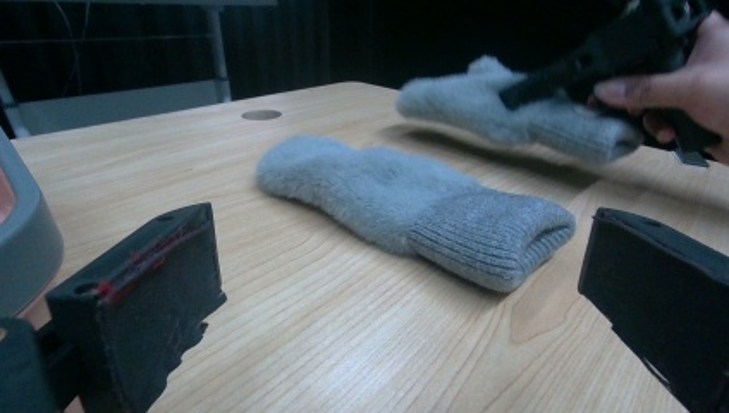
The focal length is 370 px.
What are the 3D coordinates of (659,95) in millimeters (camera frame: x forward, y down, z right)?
(258, -78, 206)

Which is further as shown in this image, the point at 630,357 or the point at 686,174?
the point at 686,174

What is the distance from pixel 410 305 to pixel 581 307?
0.087 metres

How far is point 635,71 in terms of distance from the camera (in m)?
0.272

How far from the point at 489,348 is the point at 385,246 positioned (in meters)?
0.084

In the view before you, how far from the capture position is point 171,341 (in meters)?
0.071

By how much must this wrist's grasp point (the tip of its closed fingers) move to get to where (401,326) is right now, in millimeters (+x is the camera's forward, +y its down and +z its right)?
(61, 48, 8)

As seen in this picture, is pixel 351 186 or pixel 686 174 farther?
pixel 686 174

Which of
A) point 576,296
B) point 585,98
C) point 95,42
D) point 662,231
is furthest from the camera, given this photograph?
point 95,42

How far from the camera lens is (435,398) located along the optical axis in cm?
14.3

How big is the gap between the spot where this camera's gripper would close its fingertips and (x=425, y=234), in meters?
0.098

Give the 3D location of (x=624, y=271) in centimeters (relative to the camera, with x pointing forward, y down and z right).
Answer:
(7.8, 1.4, 5.5)

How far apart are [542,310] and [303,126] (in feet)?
1.102

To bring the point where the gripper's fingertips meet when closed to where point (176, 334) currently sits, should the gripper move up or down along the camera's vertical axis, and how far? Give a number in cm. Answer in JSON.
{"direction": "down", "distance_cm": 1.8}

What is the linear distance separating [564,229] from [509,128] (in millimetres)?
137

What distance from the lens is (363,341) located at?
0.546ft

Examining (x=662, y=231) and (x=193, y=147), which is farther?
(x=193, y=147)

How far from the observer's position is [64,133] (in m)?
0.397

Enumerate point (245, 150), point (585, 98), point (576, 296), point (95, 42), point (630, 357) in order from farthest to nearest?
point (95, 42), point (245, 150), point (585, 98), point (576, 296), point (630, 357)

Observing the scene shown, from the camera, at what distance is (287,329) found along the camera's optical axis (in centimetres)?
17.1

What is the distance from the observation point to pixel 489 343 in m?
0.167

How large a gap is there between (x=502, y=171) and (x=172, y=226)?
31.6cm

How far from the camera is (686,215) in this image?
0.276 metres

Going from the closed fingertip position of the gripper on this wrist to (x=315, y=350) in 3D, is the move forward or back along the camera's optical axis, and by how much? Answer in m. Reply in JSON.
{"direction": "forward", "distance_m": 0.048}

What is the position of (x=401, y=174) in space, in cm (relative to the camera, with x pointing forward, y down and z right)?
(26.5, -2.3, 2.6)

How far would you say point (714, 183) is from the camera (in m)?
0.331

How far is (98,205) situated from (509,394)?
283 mm
